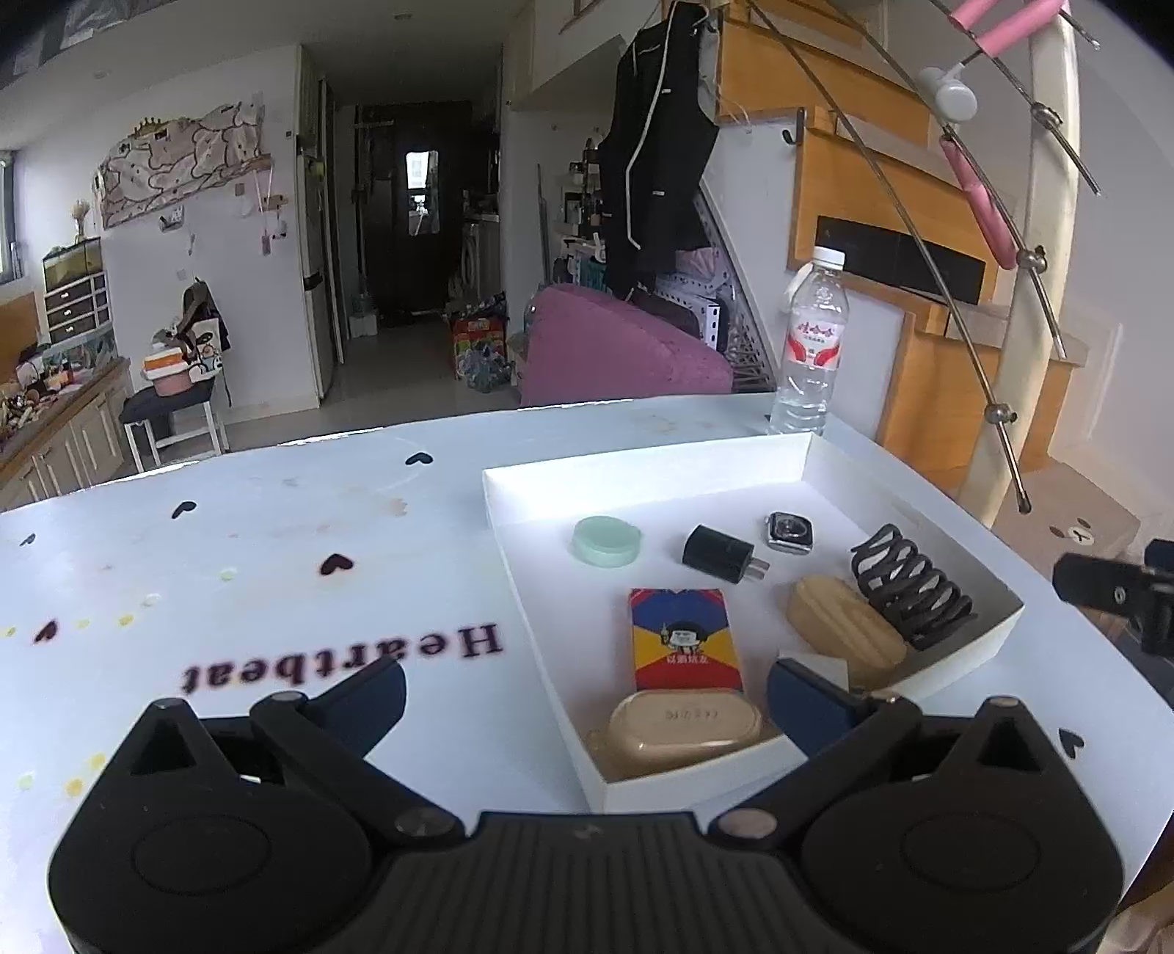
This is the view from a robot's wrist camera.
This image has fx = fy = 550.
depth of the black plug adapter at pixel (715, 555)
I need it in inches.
Estimated at 14.1 in.
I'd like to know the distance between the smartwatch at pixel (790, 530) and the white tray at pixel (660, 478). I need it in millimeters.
Around 112 mm.
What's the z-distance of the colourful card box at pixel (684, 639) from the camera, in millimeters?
It's roughly 292 mm from the lens.
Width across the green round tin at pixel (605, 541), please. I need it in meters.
Best guess: 0.048 m.
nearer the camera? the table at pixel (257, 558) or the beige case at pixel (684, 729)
The beige case is nearer.
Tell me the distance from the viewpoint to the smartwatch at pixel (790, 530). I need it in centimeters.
Somewhere near 39.9 cm.
